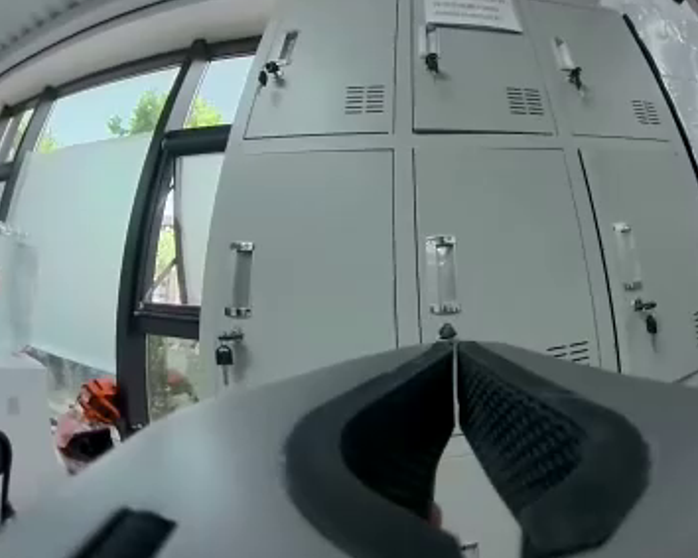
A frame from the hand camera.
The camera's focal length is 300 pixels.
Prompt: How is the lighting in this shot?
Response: It looks like daylight, with the view through the windows brighter than the room.

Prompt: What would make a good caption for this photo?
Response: A gripper in front of a bank of grey lockers beside a window.

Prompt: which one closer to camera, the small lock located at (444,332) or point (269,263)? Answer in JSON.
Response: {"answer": "small lock located at (444,332)"}

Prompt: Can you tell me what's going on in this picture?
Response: A wide-angle view shows dark gripper fingers close to a set of pale metal lockers with keys hanging from some of them, with dark-framed windows and an orange object off to the left.

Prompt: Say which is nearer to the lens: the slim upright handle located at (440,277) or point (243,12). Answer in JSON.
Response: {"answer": "slim upright handle located at (440,277)"}

